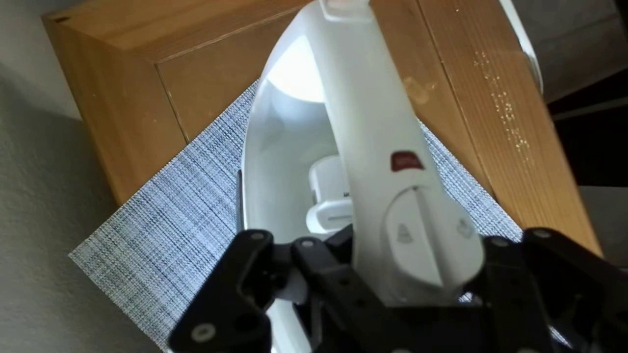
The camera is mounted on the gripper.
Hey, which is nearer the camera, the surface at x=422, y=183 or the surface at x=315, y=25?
The surface at x=422, y=183.

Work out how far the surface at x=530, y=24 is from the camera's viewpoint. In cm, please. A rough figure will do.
108 centimeters.

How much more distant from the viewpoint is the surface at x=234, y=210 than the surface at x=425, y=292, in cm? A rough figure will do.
24 centimeters.

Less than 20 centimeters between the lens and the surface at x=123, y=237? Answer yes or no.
No.

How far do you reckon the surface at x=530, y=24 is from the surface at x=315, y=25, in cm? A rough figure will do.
119 centimeters.

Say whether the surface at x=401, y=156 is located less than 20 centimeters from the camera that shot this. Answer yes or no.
Yes.

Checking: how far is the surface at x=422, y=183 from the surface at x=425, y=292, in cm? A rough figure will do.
4 centimeters.

